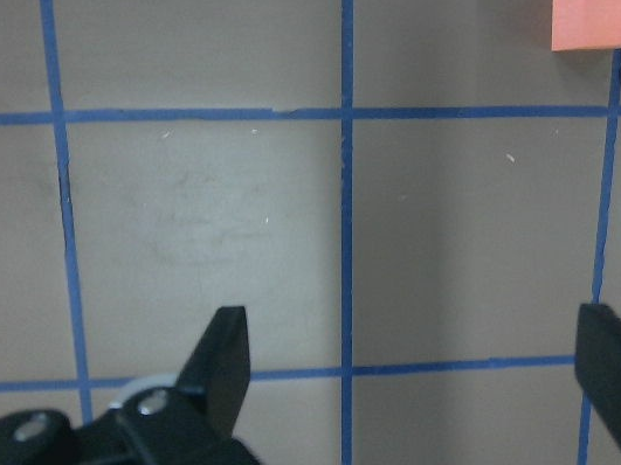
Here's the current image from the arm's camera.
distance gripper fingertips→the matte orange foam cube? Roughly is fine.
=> about 349 mm
